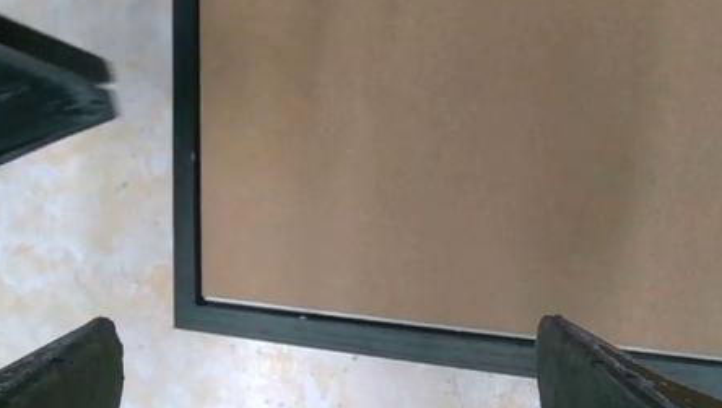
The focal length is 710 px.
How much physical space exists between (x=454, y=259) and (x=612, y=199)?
0.252ft

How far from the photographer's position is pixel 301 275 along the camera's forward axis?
37.3 centimetres

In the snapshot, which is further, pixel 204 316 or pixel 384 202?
pixel 204 316

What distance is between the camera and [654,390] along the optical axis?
0.332ft

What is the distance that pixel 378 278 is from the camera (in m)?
0.355

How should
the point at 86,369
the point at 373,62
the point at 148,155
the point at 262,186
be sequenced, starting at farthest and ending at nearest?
the point at 148,155
the point at 262,186
the point at 373,62
the point at 86,369

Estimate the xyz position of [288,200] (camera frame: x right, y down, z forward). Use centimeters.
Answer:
(-3.9, -0.1, 37.4)

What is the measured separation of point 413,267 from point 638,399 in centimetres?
25.0

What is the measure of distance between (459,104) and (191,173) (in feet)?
0.512

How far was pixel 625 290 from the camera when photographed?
30.6cm

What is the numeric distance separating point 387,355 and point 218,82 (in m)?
0.173

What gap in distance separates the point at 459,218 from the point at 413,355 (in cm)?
7.1

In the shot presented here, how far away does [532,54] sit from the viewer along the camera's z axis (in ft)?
1.048

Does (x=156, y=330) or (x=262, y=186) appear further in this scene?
(x=156, y=330)

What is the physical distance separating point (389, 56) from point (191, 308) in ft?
0.587

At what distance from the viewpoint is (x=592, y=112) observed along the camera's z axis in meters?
0.310

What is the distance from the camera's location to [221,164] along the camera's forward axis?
39.0 cm

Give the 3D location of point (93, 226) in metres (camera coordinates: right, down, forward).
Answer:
(-0.166, 0.014, 0.431)

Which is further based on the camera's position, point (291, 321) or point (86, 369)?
point (291, 321)

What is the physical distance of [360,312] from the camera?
36.0 centimetres

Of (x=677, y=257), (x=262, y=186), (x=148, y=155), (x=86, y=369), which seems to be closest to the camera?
(x=86, y=369)

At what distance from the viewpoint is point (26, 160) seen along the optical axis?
0.452 metres

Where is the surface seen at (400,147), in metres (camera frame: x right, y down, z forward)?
(0.019, -0.028, 0.347)
